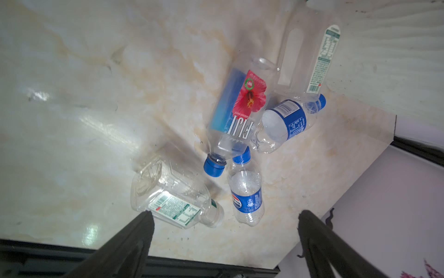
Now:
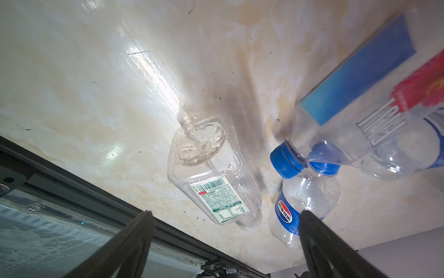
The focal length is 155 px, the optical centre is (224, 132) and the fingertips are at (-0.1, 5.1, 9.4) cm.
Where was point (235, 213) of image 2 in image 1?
[190, 213]
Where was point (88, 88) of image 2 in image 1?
[61, 175]
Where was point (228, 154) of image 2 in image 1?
[165, 178]
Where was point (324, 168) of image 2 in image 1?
[242, 159]
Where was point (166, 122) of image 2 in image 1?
[125, 175]
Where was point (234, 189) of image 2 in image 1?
[178, 197]
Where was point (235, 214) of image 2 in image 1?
[191, 215]
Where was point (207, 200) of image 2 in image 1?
[164, 212]
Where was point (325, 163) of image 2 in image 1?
[240, 156]
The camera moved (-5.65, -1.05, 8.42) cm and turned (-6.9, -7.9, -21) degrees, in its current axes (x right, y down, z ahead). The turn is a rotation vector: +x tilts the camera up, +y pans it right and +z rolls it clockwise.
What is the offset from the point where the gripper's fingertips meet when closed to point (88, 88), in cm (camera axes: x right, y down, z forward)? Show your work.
Same point in image 1: (61, 175)
Lens distortion: small, but non-square pixels can throw off triangulation
Estimated depth ≈ 12.4 cm
Right of the camera ≈ -10.9 cm
Down from the camera ≈ -3.3 cm
Offset = (right, down, depth) − fingertips = (-10.9, -3.3, 12.4) − (-0.1, 5.1, 9.4) = (-10.8, -8.4, 3.0) cm
Would the fingertips close on that exact spot? no
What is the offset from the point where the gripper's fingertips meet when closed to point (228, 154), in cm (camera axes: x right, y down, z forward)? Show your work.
Same point in image 1: (165, 178)
Lens distortion: small
Without the rotation = (165, 178) rotated by (6.9, 7.9, 21) degrees = (181, 138)
Parallax in x = 181 − 228 = -47 px
Pixels from centre = 181 − 224 = -43 px
Depth = (focal length × move right − pixels from centre × move ahead) ÷ parallax = (155 × (-5.65) − (-43) × 8.42) ÷ (-47) = (-875.75 − (-362.06)) ÷ (-47) = -513.69 ÷ (-47) = 10.9 cm
Right of the camera = (x − centre x) × depth ÷ focal length = (228 − 224) × 10.9 ÷ 155 = 0.3 cm
Down from the camera = (y − centre y) × depth ÷ focal length = (154 − 132) × 10.9 ÷ 155 = 1.5 cm
Offset = (right, down, depth) − fingertips = (0.3, 1.5, 10.9) − (-0.1, 5.1, 9.4) = (0.4, -3.6, 1.5) cm
Would the fingertips close on that exact spot? no
